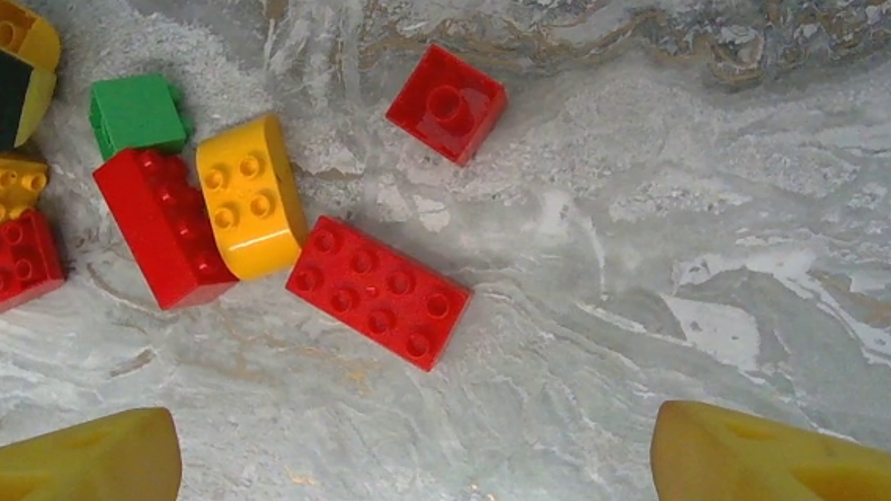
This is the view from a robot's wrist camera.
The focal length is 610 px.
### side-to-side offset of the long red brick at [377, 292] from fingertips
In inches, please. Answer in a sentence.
The side-to-side move that centers the gripper on the long red brick at [377, 292] is 0.5 inches left.

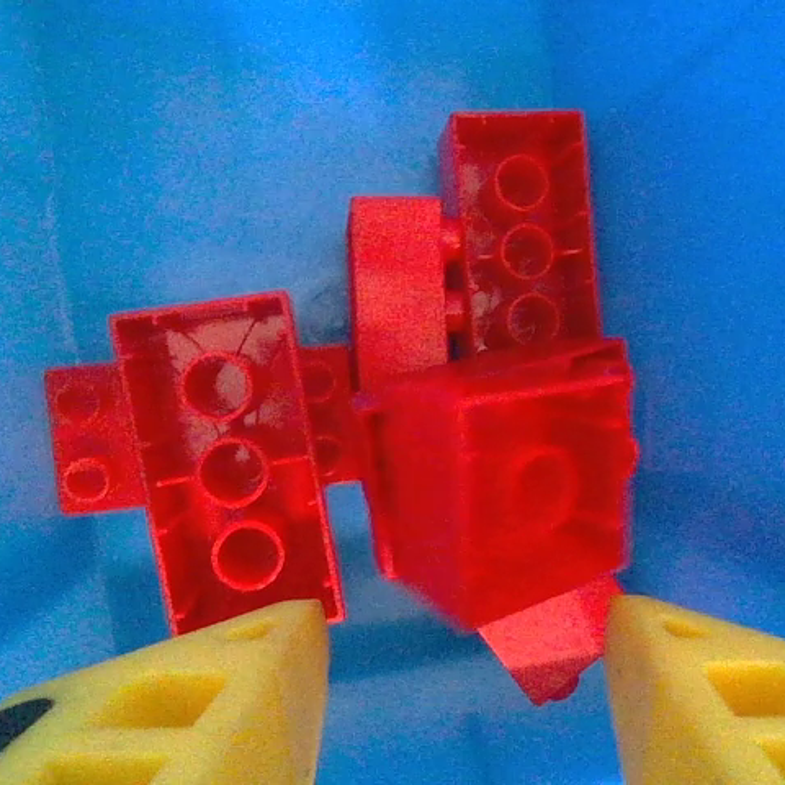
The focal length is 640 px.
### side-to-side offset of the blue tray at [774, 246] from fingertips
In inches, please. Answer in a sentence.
The side-to-side move that centers the gripper on the blue tray at [774, 246] is 1.8 inches right.

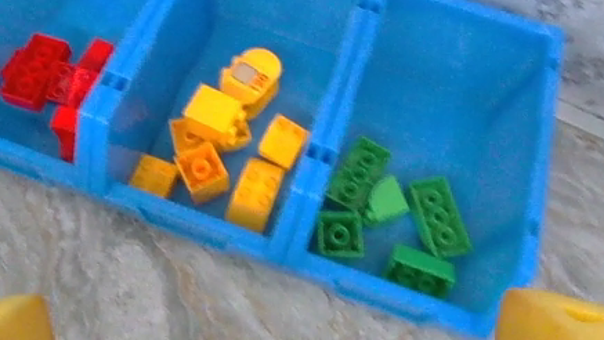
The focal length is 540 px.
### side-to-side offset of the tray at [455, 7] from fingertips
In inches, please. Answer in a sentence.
The side-to-side move that centers the gripper on the tray at [455, 7] is 5.8 inches right.

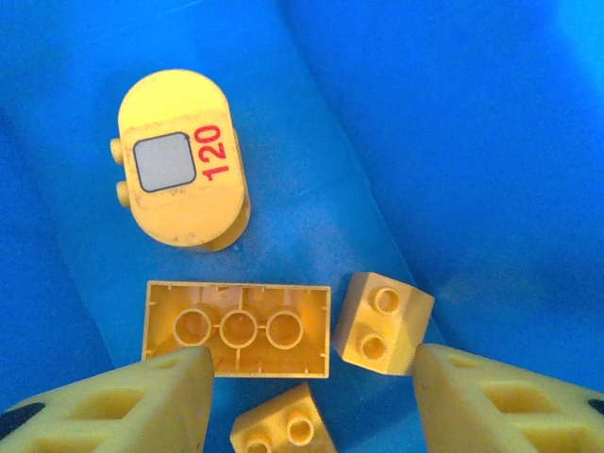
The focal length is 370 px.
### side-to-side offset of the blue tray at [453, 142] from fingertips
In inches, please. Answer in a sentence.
The side-to-side move that centers the gripper on the blue tray at [453, 142] is 1.5 inches right.

